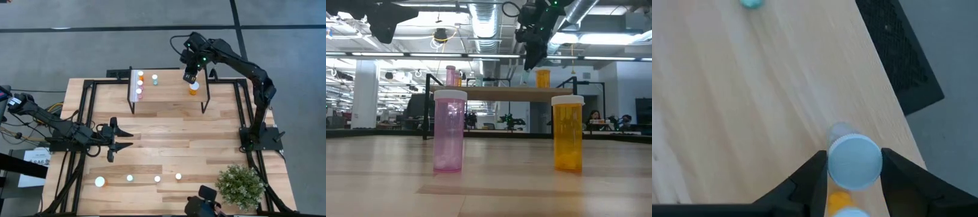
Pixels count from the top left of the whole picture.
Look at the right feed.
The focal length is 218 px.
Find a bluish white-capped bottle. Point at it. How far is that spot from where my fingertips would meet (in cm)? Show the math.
Where the fingertips would meet: at (852, 158), depth ≈ 10.9 cm
Bluish white-capped bottle: at (856, 161), depth ≈ 10.0 cm
Forward = object depth - fingertip depth = 10.0 - 10.9 = -0.9 cm
Right of the fingertips ≈ 0.1 cm
Down from the fingertips ≈ 0.0 cm
Straight-line distance = sqrt(forward^2 + right^2 + down^2) = sqrt((-0.9)^2 + 0.1^2 + 0.0^2) = 0.9 cm
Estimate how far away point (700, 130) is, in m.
0.182
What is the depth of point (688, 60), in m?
0.187
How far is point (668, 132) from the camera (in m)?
0.180
